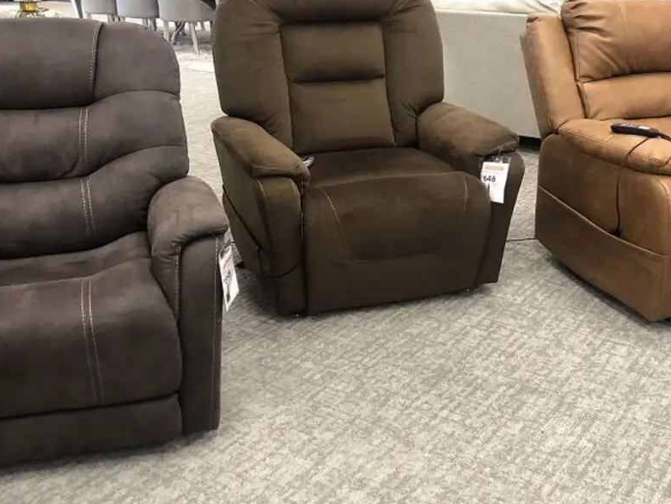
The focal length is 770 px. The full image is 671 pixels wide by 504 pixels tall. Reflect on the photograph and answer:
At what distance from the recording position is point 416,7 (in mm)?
3019

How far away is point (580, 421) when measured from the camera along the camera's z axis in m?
2.17

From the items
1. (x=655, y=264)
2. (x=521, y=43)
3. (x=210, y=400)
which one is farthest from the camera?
(x=521, y=43)

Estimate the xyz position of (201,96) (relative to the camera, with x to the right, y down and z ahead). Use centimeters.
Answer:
(-104, -121, 603)

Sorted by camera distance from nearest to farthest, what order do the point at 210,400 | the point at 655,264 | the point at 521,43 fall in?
the point at 210,400
the point at 655,264
the point at 521,43

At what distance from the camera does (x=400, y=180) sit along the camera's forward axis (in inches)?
104

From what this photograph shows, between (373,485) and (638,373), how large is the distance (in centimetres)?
99

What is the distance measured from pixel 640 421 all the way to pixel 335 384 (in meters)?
0.89

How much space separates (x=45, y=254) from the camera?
7.60 ft

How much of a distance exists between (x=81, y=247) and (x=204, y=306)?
62 centimetres

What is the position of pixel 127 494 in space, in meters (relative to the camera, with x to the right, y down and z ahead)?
(-0.51, 0.60, 1.93)

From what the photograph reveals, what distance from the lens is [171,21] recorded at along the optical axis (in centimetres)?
738

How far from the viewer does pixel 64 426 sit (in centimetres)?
194

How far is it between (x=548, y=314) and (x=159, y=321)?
1.49 m

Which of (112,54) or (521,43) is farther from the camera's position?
(521,43)

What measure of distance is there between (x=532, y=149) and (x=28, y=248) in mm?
3162

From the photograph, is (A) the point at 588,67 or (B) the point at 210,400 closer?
(B) the point at 210,400

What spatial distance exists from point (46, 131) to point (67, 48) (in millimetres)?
255

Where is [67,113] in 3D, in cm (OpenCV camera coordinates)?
(-81, -42, 235)

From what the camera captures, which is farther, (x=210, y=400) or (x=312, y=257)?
(x=312, y=257)

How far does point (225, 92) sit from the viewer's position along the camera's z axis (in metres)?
2.85

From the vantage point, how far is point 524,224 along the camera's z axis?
142 inches

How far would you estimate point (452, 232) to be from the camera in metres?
2.68
